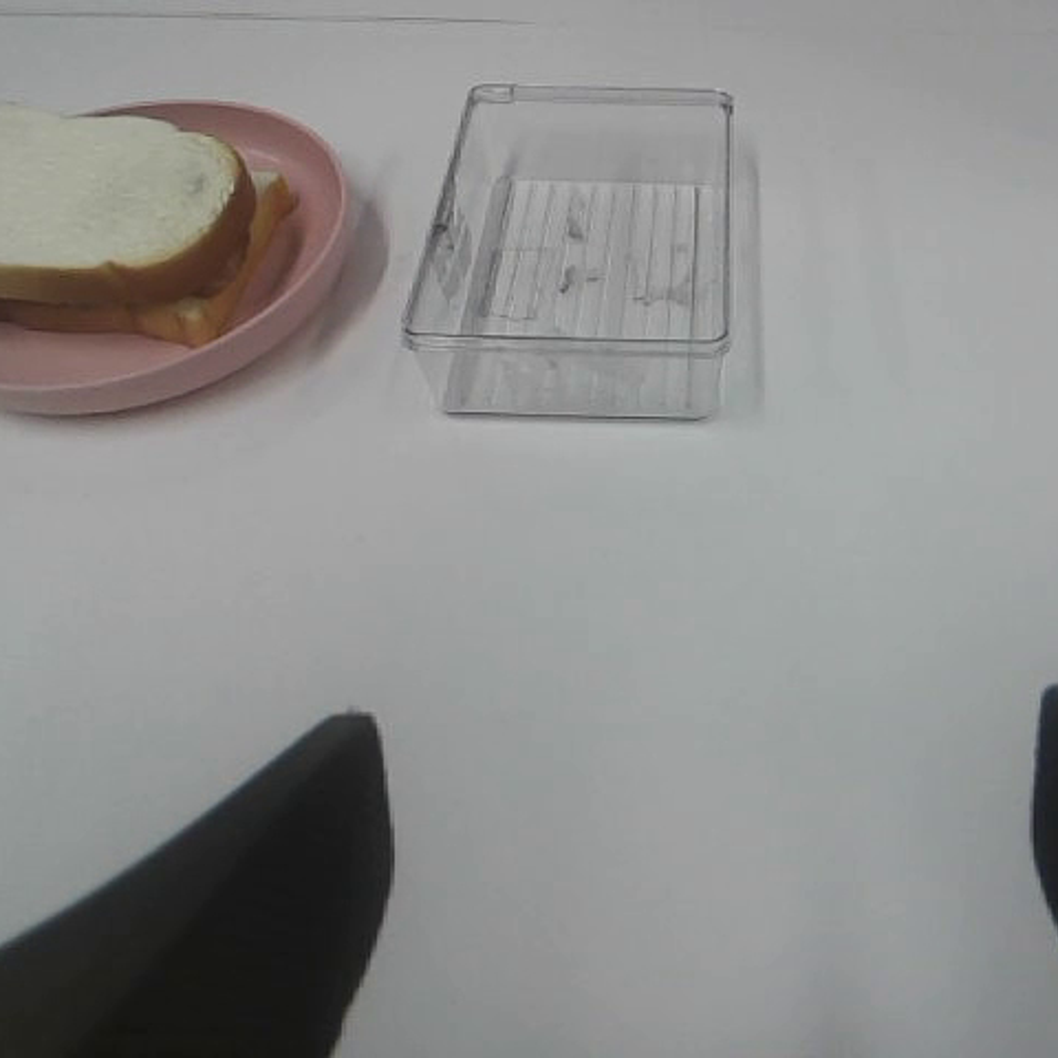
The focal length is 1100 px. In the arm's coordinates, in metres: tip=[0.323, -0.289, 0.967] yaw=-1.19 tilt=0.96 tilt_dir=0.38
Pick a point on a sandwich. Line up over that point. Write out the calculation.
Sandwich: at (133, 225)
Going straight down, the gripper lands: below the picture
Offset right in the picture ~ -0.231 m
Offset up in the picture ~ 0.317 m
Picture right, in the arm's axes = (cos(yaw), sin(yaw)) = (cos(-1.19), sin(-1.19)) = (0.372, -0.928)
Picture up, in the arm's axes = (-sin(yaw), cos(yaw)) = (0.928, 0.372)
Move = offset right * picture right + offset up * picture up = -0.231 * (0.372, -0.928) + 0.317 * (0.928, 0.372) = (0.208, 0.332) m
Goal = tip + move = (0.323, -0.289) + (0.208, 0.332) = (0.531, 0.043) m
Length of the move = sqrt(0.208**2 + 0.332**2) = 0.392 m
Lined up before the move (within 0.02 m)? 0.392 >= 0.02, so no
